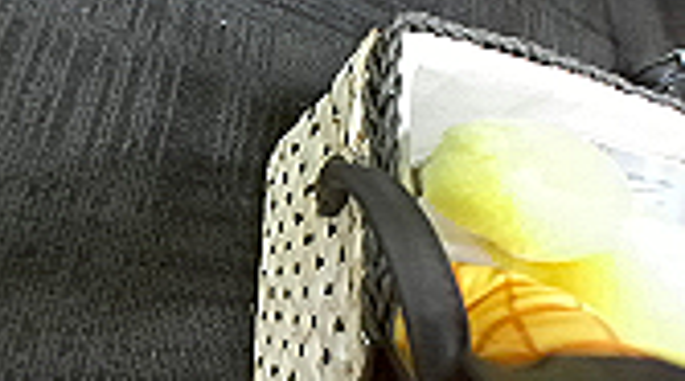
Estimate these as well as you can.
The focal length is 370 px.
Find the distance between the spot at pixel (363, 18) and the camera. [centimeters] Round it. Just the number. 40
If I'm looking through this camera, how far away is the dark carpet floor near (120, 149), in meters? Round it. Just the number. 0.26
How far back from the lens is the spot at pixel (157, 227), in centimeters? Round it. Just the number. 26
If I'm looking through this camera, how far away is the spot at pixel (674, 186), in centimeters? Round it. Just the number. 32
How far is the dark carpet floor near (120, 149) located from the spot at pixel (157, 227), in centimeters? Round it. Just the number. 6
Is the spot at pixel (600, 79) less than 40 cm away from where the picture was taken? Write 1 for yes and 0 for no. 1
